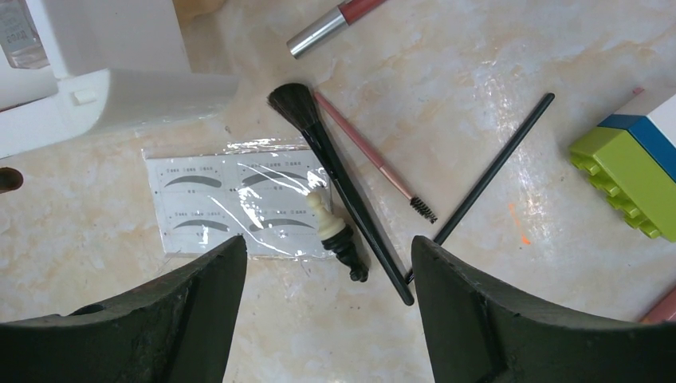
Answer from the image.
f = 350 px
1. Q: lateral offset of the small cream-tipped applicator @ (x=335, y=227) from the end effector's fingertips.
0.2 cm to the right
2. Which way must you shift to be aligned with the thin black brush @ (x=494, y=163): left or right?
right
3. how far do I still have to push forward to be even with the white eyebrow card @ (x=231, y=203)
approximately 8.8 cm
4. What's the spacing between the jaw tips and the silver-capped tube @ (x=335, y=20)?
approximately 13.9 cm
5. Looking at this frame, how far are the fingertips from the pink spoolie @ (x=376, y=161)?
approximately 9.7 cm
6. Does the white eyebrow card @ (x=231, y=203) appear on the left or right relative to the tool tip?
left
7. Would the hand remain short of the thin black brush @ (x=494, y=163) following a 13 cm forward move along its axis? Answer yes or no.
no
